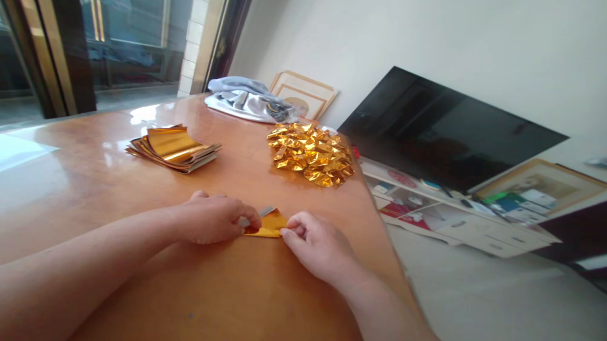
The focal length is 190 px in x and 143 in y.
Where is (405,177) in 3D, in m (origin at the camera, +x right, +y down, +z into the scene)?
(0.805, 0.071, 1.730)

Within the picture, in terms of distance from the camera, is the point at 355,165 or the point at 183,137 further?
the point at 355,165

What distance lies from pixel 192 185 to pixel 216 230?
17.3cm

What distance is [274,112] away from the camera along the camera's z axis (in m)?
0.867

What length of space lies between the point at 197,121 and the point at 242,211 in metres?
1.327

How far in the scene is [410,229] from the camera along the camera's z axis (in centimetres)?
192.5

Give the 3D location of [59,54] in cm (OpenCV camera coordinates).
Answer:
(-63.1, -39.9, 37.7)

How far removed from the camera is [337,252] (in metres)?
0.272

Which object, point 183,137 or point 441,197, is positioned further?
point 441,197

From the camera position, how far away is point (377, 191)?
66.84 inches

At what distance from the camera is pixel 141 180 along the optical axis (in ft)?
1.002

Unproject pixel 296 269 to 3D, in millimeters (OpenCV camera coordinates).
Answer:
(-15, 200, 312)

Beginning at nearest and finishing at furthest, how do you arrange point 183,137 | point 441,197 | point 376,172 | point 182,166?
point 182,166 < point 183,137 < point 376,172 < point 441,197

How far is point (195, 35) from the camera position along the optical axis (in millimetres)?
994

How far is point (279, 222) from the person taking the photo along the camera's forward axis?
14.22 inches

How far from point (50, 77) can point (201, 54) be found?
0.873 metres

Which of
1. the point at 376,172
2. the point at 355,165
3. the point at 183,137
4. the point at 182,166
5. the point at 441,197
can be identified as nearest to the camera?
the point at 182,166

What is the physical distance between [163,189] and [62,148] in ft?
0.699

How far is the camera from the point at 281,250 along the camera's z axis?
0.328 m

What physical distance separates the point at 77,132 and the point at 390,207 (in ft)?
6.890

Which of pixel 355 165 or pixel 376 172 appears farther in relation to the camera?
pixel 376 172

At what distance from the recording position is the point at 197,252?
0.256 m

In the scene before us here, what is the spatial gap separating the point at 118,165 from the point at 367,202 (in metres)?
0.586
